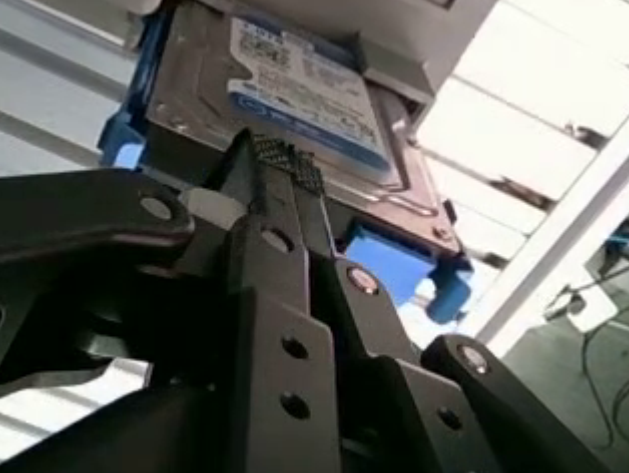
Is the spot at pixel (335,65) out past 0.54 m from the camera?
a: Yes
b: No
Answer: b
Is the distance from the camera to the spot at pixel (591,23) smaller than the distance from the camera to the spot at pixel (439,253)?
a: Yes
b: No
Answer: b
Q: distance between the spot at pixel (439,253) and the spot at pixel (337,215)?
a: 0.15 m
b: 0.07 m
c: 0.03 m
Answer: c
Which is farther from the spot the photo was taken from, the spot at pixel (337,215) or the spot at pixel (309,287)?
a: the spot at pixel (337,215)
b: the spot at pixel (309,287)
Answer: a
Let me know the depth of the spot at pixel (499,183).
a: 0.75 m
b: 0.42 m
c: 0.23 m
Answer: b
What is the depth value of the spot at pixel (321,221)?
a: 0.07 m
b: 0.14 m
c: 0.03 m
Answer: b
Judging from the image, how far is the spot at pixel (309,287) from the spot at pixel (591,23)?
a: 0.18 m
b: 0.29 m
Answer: b
